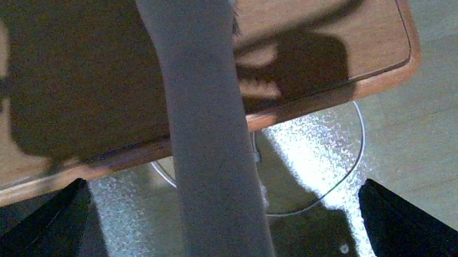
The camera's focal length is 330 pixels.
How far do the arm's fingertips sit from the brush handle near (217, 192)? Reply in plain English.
My estimate: 1.2 cm.

